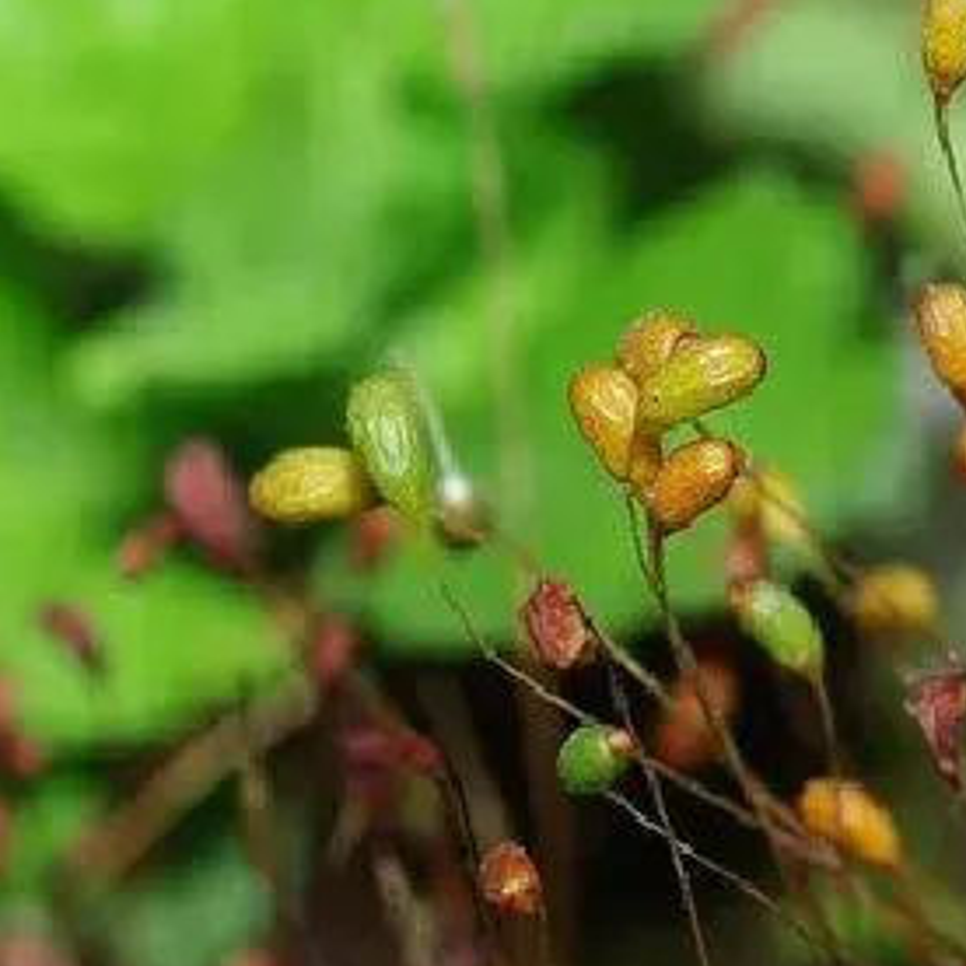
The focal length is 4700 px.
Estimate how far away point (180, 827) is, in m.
0.101
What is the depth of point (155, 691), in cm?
9.7
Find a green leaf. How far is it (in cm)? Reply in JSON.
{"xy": [579, 323], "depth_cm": 10.0}
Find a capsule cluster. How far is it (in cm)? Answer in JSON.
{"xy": [666, 407], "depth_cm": 7.0}
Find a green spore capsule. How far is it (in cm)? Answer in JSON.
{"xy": [393, 442], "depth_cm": 7.1}
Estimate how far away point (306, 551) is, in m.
0.103
